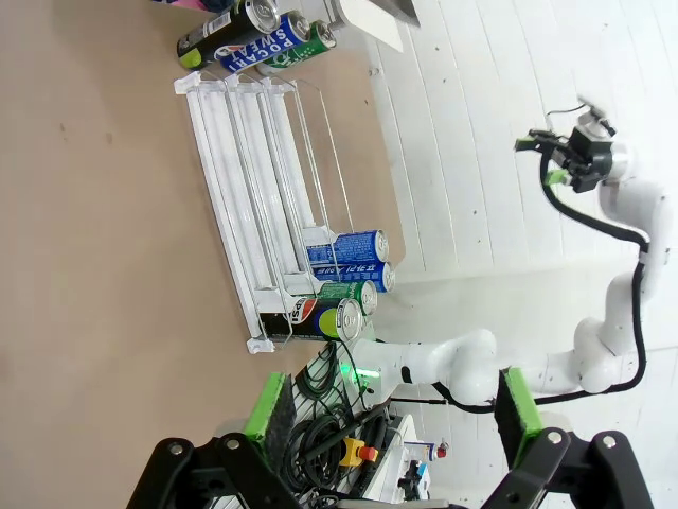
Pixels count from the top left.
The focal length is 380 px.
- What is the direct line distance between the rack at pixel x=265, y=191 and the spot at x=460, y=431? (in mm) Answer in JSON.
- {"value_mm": 2332}
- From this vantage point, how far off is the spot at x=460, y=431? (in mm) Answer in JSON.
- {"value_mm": 2302}
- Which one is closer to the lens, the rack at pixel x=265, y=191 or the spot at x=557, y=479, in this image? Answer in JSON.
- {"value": "spot at x=557, y=479"}
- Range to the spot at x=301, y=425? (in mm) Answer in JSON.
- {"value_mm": 829}
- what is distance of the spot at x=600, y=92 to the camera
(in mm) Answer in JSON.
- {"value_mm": 1380}
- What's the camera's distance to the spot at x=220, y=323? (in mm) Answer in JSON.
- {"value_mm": 478}
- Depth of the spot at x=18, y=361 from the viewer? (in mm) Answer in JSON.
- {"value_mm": 247}
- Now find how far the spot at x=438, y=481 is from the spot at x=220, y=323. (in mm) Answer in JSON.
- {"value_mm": 2762}
